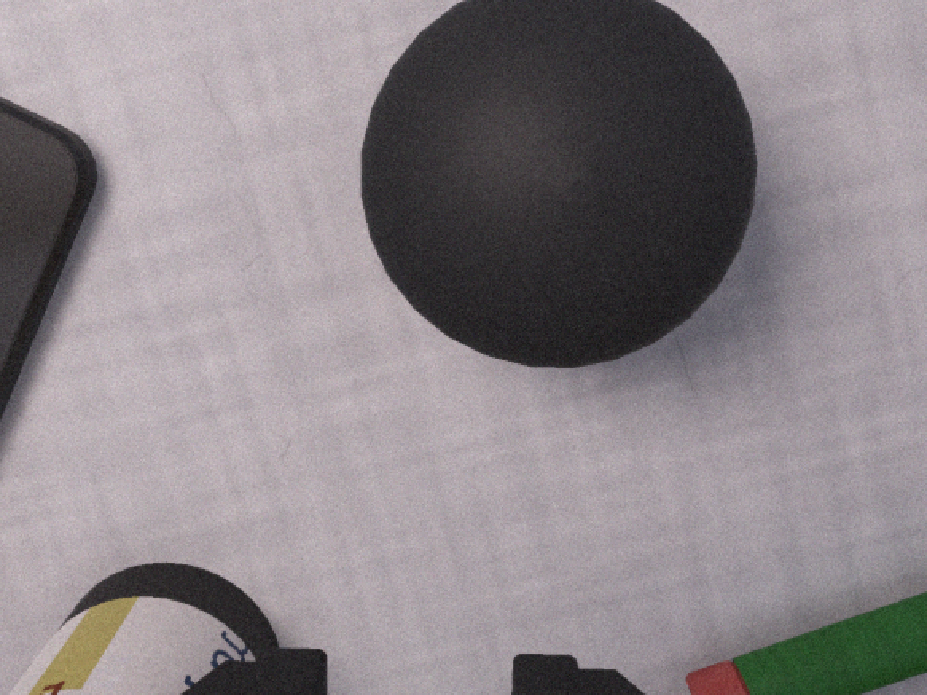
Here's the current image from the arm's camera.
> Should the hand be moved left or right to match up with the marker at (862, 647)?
Right.
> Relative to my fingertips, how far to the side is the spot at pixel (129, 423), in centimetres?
Approximately 6.7 centimetres to the left.
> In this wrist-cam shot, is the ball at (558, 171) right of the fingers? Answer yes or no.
Yes.
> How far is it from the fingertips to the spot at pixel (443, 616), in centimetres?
My estimate: 12.5 centimetres.
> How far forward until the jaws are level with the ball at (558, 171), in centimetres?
It's 4.3 centimetres.
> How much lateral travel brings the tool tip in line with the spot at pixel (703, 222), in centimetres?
Should be 4.0 centimetres to the right.
